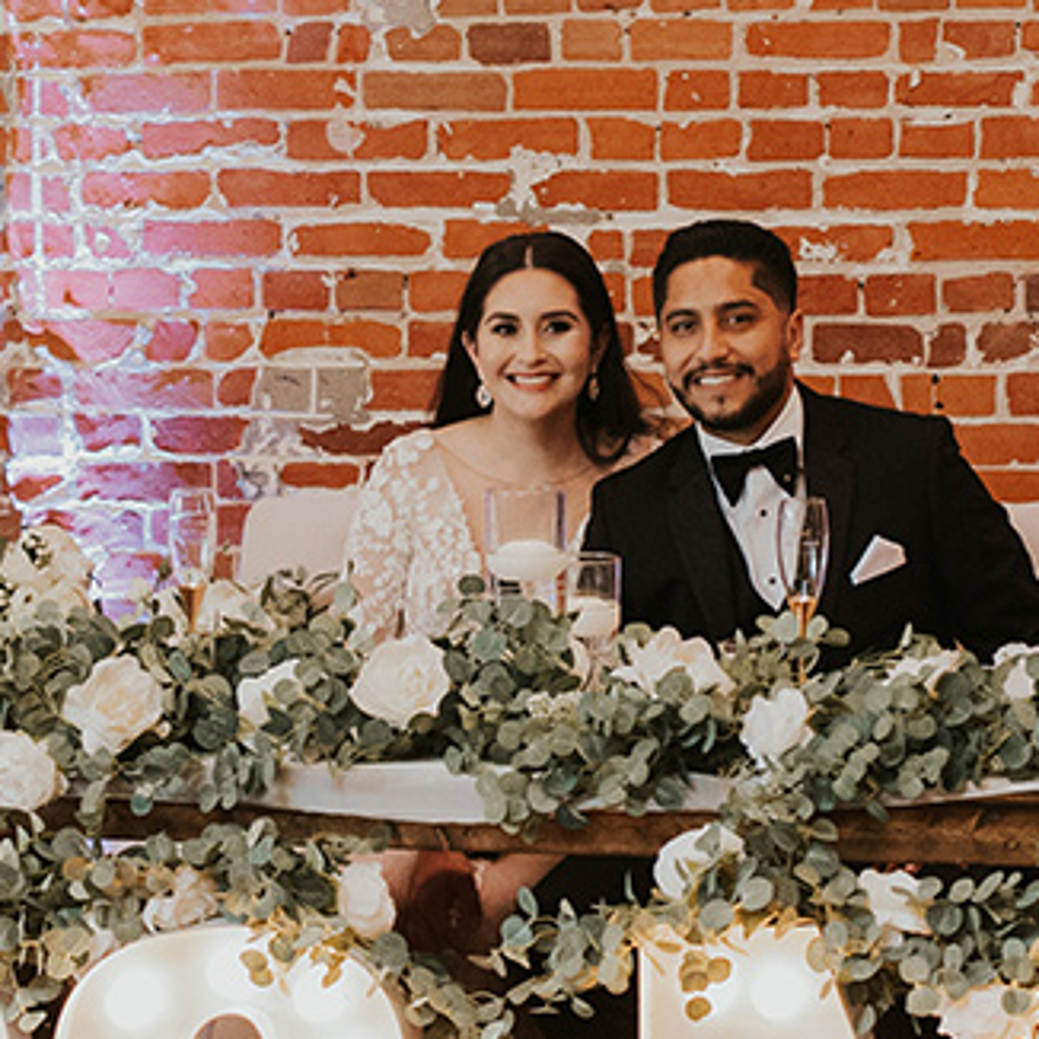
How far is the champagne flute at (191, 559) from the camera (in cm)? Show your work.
Opposite edges: (190, 486), (190, 631)
Physical size ≈ 13.5 cm
Size in the image = 631 - 486 = 145 px
Focal length ≈ 2650 px
Distance from the camera = focal length * physical size / size in the image = 2650 * 13.5 / 145 = 246.7 cm
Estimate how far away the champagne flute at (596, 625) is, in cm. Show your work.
Opposite edges: (584, 551), (584, 684)
Physical size ≈ 11.2 cm
Size in the image = 684 - 551 = 133 px
Distance from the camera = focal length * physical size / size in the image = 2650 * 11.2 / 133 = 223.2 cm
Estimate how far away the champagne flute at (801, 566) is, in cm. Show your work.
Opposite edges: (804, 496), (804, 634)
Physical size ≈ 11.9 cm
Size in the image = 634 - 496 = 138 px
Distance from the camera = focal length * physical size / size in the image = 2650 * 11.9 / 138 = 228.5 cm
